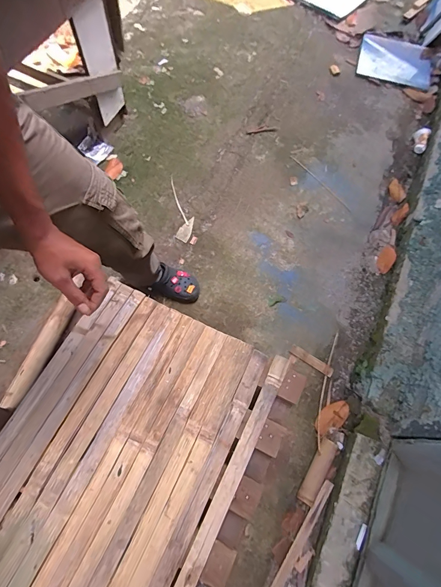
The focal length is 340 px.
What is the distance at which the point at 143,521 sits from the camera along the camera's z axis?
56.6cm

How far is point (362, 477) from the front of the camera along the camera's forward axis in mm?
935

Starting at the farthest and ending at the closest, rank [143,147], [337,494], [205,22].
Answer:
[205,22], [143,147], [337,494]

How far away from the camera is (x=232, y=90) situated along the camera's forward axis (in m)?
1.57

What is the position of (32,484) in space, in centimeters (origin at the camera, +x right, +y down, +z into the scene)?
(-32.3, 32.8, 57.8)

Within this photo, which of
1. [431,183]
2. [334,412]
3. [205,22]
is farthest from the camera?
[205,22]

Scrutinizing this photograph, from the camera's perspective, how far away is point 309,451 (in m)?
1.02

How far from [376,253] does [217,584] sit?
1.15 metres

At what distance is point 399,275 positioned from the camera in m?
1.15

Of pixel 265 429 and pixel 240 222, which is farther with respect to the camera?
pixel 240 222

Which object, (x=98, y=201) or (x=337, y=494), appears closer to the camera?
(x=98, y=201)

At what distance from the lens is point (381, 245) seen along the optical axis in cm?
130.4

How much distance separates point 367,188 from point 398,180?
0.17m

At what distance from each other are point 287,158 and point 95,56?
80.9 cm

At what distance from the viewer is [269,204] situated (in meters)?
1.35

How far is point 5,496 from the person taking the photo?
0.57 meters

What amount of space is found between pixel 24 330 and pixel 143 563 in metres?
0.84

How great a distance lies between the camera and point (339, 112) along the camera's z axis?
155.5 centimetres

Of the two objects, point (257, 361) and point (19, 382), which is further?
point (19, 382)

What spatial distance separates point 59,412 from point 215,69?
1658 mm

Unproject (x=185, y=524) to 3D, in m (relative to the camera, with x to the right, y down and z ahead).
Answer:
(-0.058, 0.386, 0.560)

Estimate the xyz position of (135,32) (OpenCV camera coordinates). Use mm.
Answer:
(-435, -1340, 1718)

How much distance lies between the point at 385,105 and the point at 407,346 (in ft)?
3.92
